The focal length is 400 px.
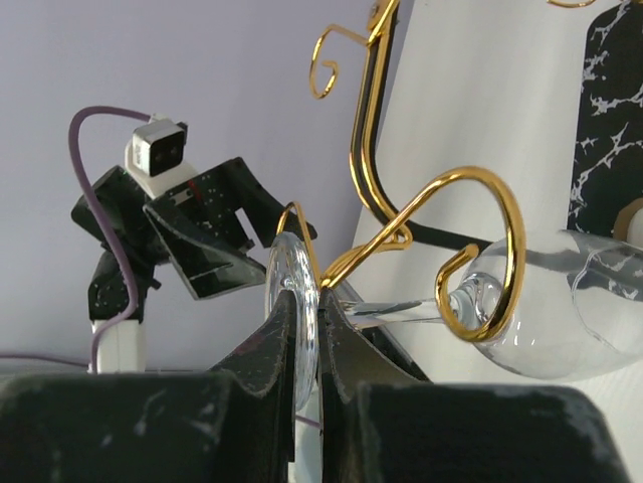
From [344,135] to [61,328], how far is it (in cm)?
69.1

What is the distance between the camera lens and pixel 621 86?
34.2 cm

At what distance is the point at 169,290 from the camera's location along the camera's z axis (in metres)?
0.82

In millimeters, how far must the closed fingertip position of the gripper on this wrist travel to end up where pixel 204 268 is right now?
228

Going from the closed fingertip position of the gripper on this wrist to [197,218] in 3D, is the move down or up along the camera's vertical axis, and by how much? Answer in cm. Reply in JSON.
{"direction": "up", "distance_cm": 4.6}

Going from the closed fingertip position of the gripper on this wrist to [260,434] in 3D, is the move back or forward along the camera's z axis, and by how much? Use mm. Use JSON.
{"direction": "back", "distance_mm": 105}

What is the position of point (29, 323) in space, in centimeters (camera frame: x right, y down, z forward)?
(-56.8, 15.3, 75.7)

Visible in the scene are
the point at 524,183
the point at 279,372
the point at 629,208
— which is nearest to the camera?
the point at 279,372

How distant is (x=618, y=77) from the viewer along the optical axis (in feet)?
1.13

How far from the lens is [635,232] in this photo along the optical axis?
324mm

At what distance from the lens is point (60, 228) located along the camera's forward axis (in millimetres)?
712

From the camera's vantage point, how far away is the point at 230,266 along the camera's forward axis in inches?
13.39

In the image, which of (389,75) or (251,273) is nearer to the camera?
(251,273)

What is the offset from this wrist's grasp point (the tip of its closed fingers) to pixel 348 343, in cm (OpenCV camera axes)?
(1.0, 0.3, -5.7)

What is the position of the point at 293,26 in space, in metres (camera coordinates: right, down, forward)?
(-0.050, -0.397, 0.712)

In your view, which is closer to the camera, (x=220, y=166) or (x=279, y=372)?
(x=279, y=372)

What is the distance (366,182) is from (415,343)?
0.45 meters

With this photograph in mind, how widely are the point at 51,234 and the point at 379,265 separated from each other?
0.60 m

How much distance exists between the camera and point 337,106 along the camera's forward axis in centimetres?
78.9

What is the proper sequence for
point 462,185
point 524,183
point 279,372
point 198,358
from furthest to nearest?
point 198,358, point 462,185, point 524,183, point 279,372

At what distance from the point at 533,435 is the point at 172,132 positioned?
373mm

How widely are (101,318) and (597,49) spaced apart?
1.883 feet

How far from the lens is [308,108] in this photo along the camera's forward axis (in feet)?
2.54

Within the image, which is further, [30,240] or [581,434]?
[30,240]

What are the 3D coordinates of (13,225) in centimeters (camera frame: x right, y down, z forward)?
(-54.3, -3.3, 68.7)

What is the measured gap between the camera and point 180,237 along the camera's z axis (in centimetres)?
35.0

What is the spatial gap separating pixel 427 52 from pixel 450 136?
17.9 cm
